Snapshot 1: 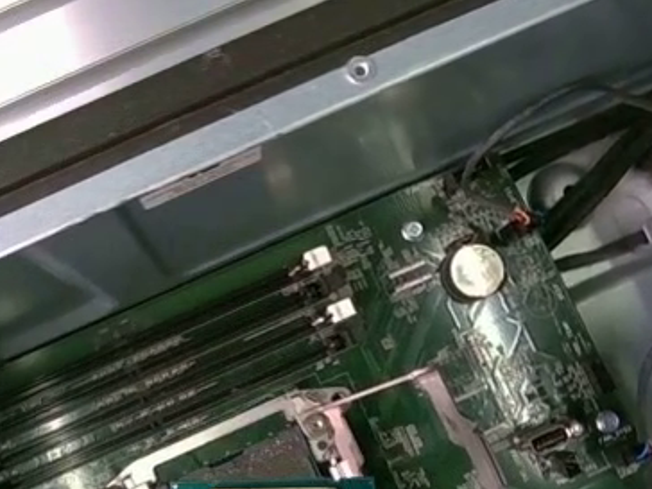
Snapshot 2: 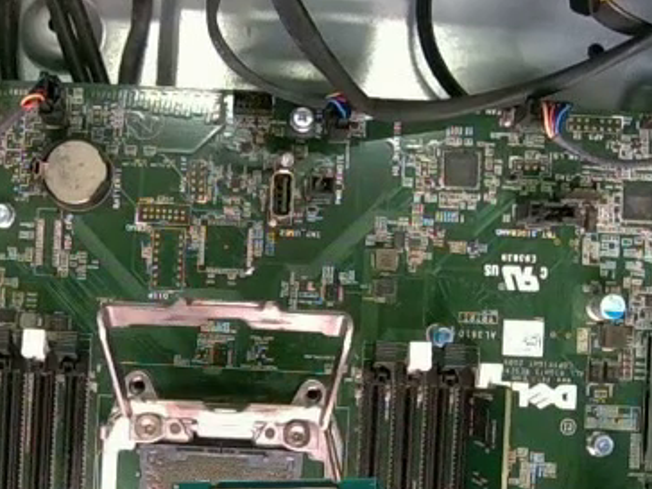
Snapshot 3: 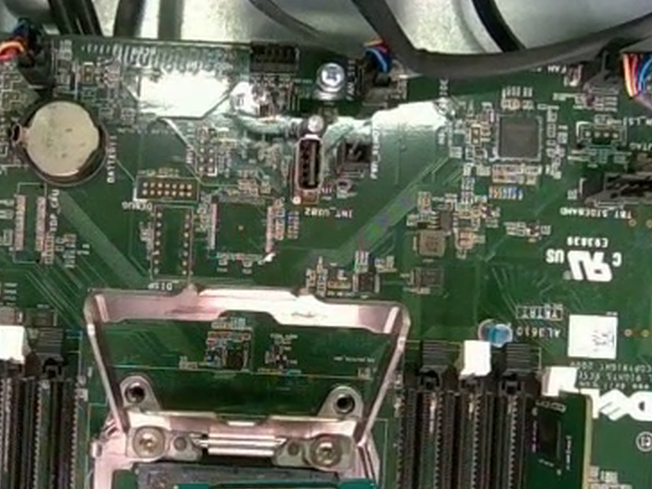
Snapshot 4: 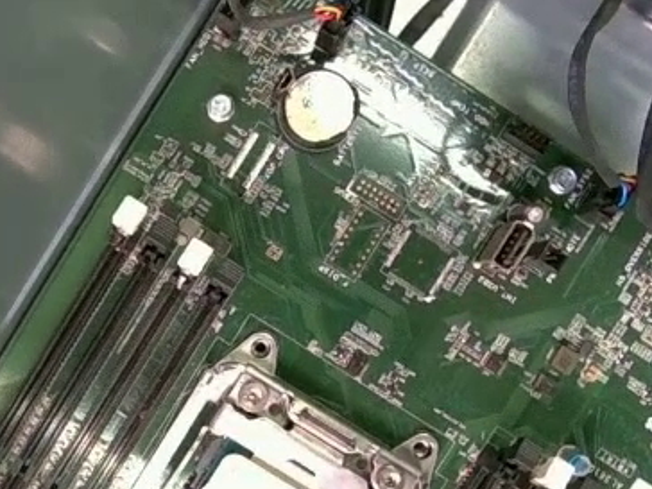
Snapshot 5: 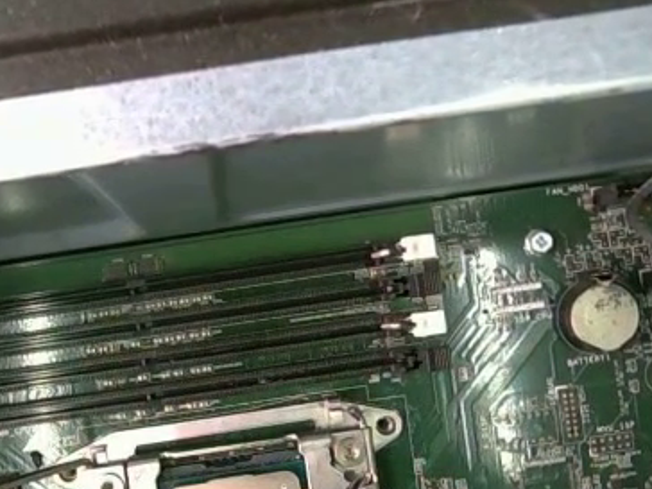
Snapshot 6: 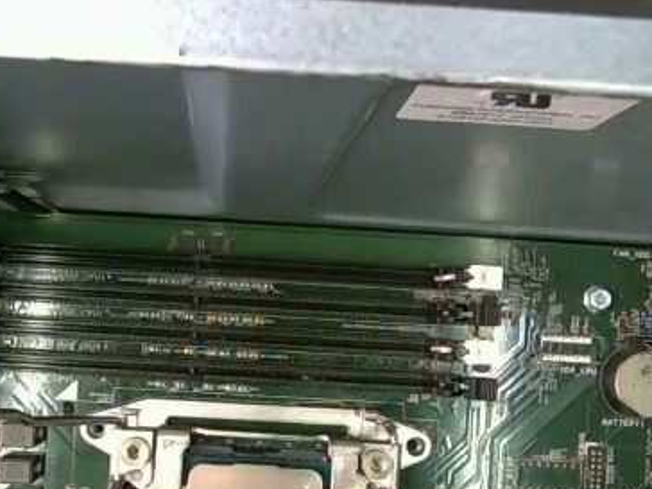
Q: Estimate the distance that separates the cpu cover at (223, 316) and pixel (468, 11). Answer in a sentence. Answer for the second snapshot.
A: Taking depth into account, the cpu cover at (223, 316) and pixel (468, 11) are 13.6 centimetres apart.
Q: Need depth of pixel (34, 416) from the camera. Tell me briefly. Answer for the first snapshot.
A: Measured from the camera, pixel (34, 416) is 24.8 centimetres away.
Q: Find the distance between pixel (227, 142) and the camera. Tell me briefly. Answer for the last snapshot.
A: The depth at pixel (227, 142) is 13.3 centimetres.
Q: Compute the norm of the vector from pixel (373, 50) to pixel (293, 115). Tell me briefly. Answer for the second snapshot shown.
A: The Euclidean distance from pixel (373, 50) to pixel (293, 115) measures 4.2 centimetres.
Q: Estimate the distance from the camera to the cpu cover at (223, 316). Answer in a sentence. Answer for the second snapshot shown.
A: The range from the camera to the cpu cover at (223, 316) is 21.6 centimetres.
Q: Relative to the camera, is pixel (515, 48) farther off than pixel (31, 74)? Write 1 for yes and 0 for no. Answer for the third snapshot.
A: 1
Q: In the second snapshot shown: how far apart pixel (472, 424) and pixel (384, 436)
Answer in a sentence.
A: Measured in 3D, the distance from pixel (472, 424) to pixel (384, 436) is 2.7 centimetres.
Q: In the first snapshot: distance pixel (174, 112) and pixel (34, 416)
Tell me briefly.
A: From pixel (174, 112) to pixel (34, 416) it is 17.4 centimetres.
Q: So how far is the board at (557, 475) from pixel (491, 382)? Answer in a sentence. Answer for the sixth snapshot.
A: The actual distance between the board at (557, 475) and pixel (491, 382) is close to 4.3 centimetres.
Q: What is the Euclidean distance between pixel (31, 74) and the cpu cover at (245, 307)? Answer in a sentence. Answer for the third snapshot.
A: The segment joining pixel (31, 74) and the cpu cover at (245, 307) has a length of 8.3 centimetres.
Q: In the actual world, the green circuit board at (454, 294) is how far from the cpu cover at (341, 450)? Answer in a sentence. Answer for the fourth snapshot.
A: A straight line from the green circuit board at (454, 294) to the cpu cover at (341, 450) would be 5.6 centimetres long.
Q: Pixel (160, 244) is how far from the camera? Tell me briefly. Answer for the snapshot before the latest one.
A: From the lens, pixel (160, 244) is about 20.1 centimetres away.
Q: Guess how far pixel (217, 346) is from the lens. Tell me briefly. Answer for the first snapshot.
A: The camera is separated from pixel (217, 346) by 26.0 centimetres.
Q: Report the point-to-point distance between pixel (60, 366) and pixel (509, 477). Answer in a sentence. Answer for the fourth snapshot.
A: The real-world distance between pixel (60, 366) and pixel (509, 477) is approximately 13.0 centimetres.
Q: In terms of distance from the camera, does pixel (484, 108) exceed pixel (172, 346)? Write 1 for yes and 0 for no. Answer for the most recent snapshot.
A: 0
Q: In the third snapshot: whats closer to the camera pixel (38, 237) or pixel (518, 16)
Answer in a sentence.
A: Between pixel (38, 237) and pixel (518, 16), the one closer to the camera is pixel (38, 237).
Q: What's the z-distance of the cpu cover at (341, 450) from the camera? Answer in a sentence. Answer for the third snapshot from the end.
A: The cpu cover at (341, 450) appears at a camera distance of 19.8 centimetres.
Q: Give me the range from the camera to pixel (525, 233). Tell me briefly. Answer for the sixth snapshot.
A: The range from the camera to pixel (525, 233) is 21.8 centimetres.
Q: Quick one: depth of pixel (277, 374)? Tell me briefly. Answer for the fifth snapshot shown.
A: Pixel (277, 374) is at a depth of 20.3 centimetres.
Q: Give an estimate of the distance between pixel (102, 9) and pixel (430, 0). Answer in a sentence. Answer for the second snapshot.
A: The vector from pixel (102, 9) to pixel (430, 0) has a length of 11.1 centimetres.
